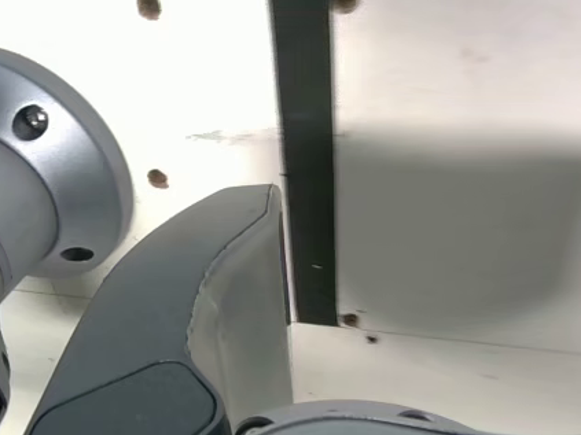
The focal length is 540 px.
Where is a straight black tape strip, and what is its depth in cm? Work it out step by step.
Location: (304, 129)
Edges: (282, 145), (334, 144)
Span in pixels = sqrt((334 - 282)^2 + (145 - 144)^2) = 52 px
Actual span: about 1.9 cm
Depth = focal length * actual span / span in pixels = 540 * 1.9 / 52 = 19.7 cm
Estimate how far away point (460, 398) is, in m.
0.255
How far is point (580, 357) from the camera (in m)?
0.224
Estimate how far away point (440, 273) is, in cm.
21.4
